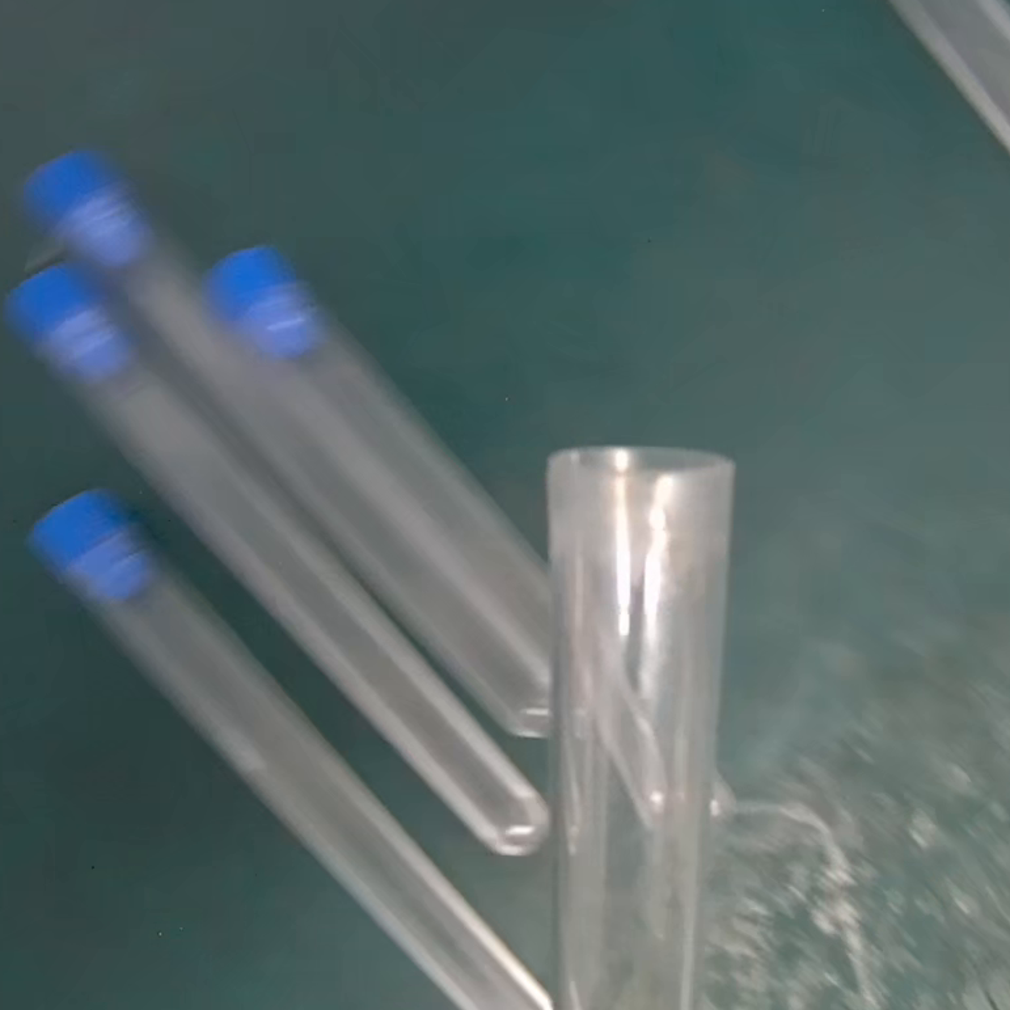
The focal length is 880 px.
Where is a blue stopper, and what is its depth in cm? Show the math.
Location: (85, 539)
Edge pixels: (59, 506), (134, 597)
Apparent size = sqrt((134 - 59)^2 + (597 - 506)^2) = 118 px
Physical size ≈ 2.5 cm
Distance from the camera = focal length * physical size / apparent size = 880 * 2.5 / 118 = 18.6 cm
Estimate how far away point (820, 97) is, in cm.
20.7
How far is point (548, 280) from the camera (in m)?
0.203
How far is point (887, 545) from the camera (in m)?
0.205
